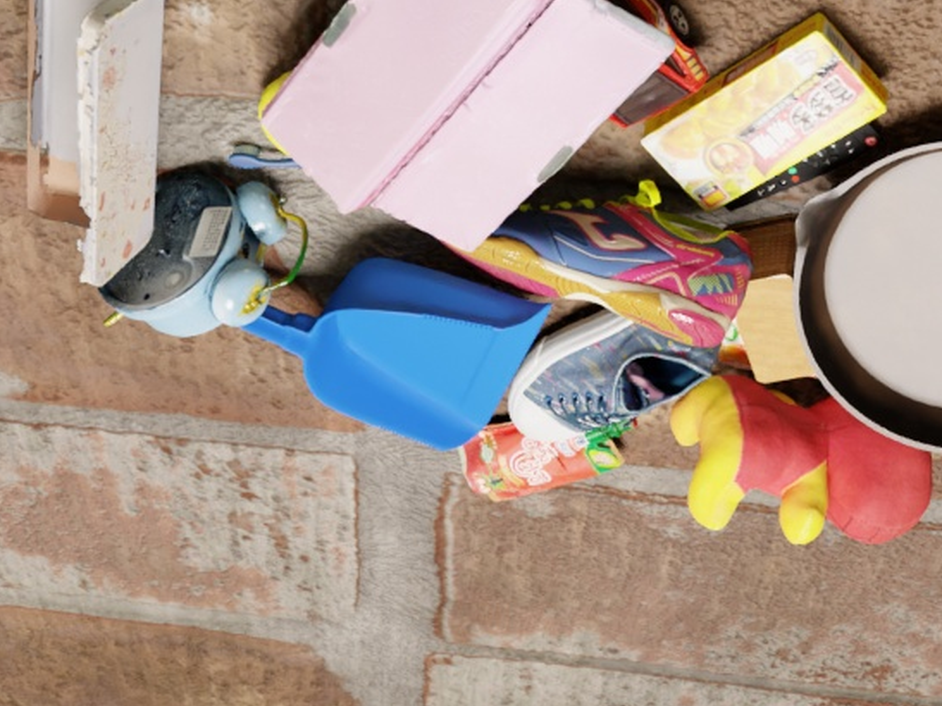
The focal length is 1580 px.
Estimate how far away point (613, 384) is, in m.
1.16
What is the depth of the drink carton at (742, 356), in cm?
122.0
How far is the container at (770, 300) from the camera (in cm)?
114.4
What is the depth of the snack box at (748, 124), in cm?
104.6
